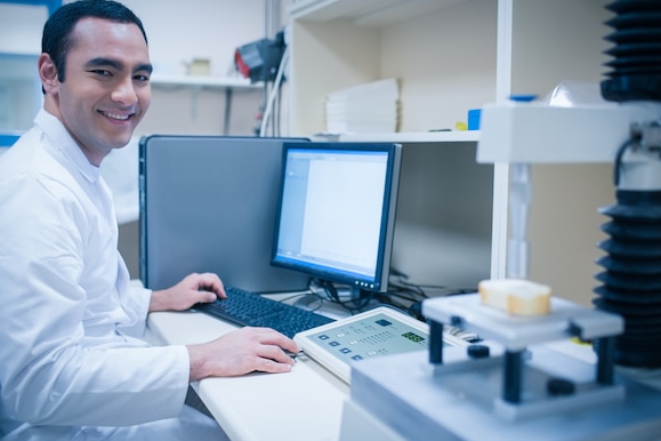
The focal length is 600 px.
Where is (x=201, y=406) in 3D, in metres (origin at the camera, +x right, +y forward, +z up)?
(-0.30, 1.39, -0.43)

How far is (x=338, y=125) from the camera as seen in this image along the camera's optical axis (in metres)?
1.72

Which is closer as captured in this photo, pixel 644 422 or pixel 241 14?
pixel 644 422

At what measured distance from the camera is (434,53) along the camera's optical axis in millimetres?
1688

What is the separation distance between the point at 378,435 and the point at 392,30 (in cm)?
149

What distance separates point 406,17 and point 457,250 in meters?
0.70

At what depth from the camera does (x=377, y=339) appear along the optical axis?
1.04 meters

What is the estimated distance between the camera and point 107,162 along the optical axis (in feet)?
7.95

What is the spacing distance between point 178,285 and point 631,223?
3.42ft

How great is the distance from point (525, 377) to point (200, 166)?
3.50ft

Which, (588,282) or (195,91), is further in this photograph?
(195,91)

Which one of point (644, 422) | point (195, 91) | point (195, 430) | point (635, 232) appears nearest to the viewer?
point (644, 422)

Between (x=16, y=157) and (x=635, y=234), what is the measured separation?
3.19ft

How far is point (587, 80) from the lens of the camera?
111 cm

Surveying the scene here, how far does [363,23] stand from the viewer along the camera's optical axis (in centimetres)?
184

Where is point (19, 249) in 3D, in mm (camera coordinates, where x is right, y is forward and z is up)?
(-465, 895, -44)

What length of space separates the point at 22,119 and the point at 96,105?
7.17ft

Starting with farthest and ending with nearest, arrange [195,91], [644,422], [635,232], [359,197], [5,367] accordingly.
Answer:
[195,91]
[359,197]
[5,367]
[635,232]
[644,422]

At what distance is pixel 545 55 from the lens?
3.46ft

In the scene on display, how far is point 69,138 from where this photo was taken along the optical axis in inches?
45.5

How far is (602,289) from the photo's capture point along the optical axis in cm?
70

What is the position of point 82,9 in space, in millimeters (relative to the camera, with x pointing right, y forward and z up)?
(-493, 1189, 419)

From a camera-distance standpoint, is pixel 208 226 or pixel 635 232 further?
pixel 208 226
